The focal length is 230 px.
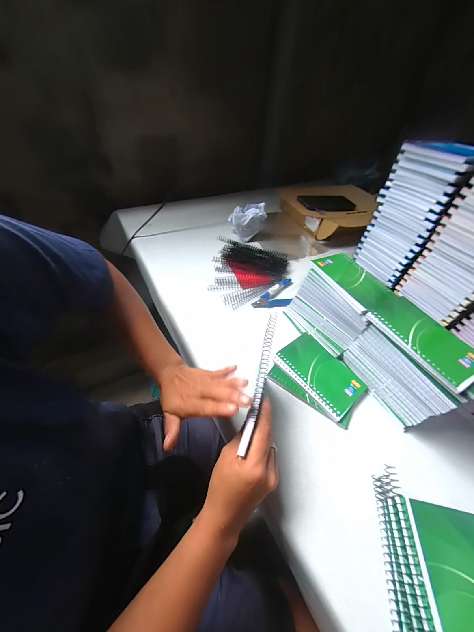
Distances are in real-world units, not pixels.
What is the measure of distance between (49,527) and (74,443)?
5.7cm

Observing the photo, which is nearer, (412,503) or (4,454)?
(4,454)

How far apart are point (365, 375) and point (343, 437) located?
0.344ft

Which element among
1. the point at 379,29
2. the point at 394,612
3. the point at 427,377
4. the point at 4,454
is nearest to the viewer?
the point at 4,454

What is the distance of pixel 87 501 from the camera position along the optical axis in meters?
0.209

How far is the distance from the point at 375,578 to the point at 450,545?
0.079 metres

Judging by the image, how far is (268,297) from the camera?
0.489 meters

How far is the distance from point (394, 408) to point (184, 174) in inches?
37.98

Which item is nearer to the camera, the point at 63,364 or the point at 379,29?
the point at 63,364

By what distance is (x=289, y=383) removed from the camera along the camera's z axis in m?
0.360

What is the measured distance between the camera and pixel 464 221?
0.287 meters

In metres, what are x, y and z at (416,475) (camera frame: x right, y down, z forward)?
(0.231, 0.206, 0.296)

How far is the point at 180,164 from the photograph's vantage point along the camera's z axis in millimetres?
829

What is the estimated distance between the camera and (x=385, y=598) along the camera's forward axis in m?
0.220

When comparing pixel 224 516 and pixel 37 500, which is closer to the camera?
pixel 37 500

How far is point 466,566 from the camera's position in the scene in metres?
0.209

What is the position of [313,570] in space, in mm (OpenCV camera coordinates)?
(78, 259, 233)

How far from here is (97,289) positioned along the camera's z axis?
27.6 centimetres

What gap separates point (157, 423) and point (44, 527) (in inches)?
9.86

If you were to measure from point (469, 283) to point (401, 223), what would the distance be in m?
0.123

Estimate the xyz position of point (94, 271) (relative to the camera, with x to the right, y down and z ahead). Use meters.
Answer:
(-0.175, -0.054, 0.281)

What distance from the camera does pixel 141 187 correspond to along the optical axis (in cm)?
81.3

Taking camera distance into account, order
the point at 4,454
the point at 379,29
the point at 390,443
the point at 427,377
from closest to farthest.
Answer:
the point at 4,454, the point at 427,377, the point at 390,443, the point at 379,29
